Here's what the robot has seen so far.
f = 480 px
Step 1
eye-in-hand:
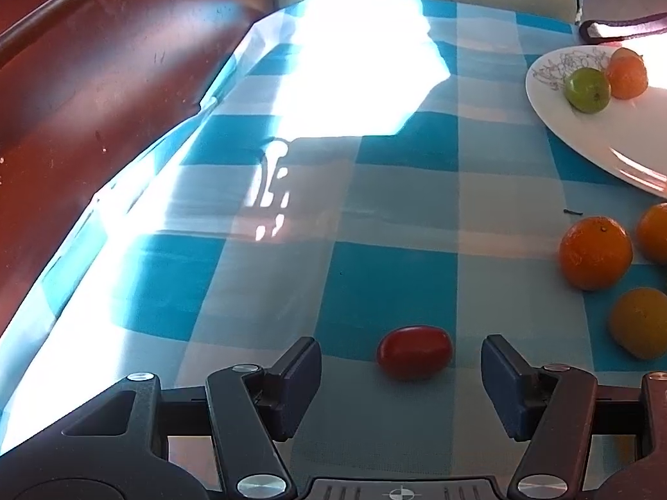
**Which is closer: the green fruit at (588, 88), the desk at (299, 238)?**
desk

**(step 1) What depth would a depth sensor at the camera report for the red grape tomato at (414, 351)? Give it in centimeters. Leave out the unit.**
16.6

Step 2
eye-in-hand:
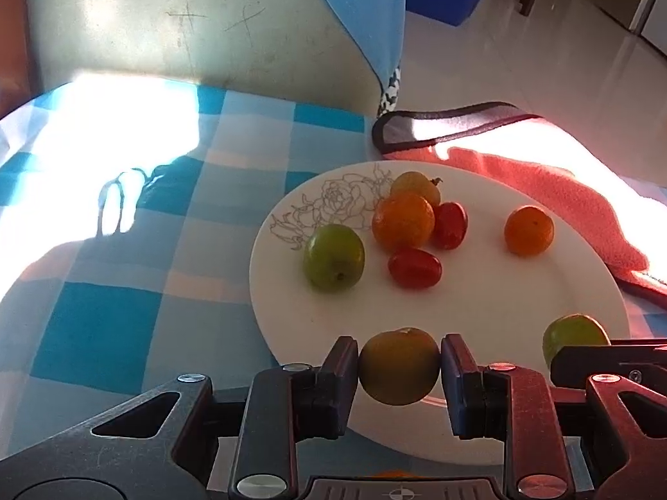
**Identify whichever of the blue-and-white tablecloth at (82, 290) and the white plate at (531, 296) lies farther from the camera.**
white plate

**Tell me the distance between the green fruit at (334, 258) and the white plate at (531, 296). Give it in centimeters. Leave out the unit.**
11.3

